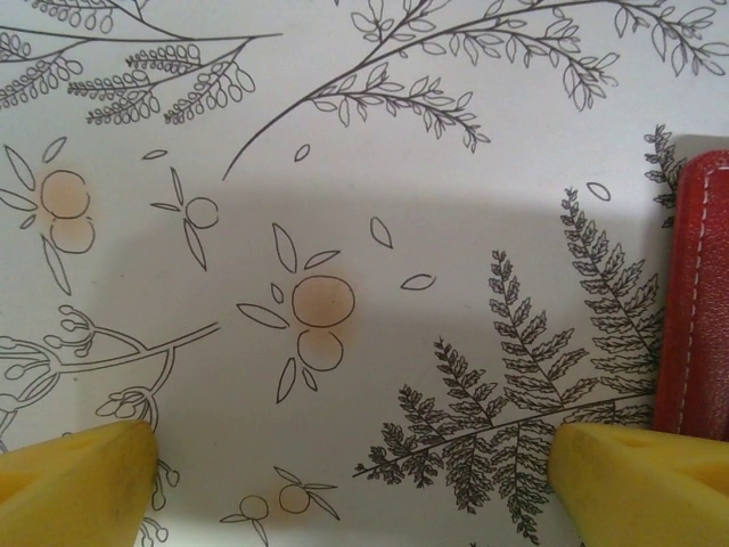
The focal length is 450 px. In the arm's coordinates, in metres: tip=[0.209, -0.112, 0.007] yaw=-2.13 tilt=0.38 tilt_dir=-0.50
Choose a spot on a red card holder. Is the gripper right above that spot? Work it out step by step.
Red card holder: pixel (691, 398)
Spot straight below the gripper: (376, 436)
Offset right in the image ~ 0.060 m
Offset up in the image ~ 0.012 m
Image right, in the arm's axes = (cos(yaw), sin(yaw)) = (cos(-2.13), sin(-2.13)) = (-0.531, -0.848)
Image up, in the arm's axes = (-sin(yaw), cos(yaw)) = (0.848, -0.531)
Move = offset right * image right + offset up * image up = 0.060 * (-0.531, -0.848) + 0.012 * (0.848, -0.531) = (-0.022, -0.057) m
Target = tip + move = (0.209, -0.112) + (-0.022, -0.057) = (0.187, -0.169) m
Length of the move = sqrt((-0.022)**2 + (-0.057)**2) = 0.061 m
Lined up (within 0.02 m)? 0.061 >= 0.02, so no
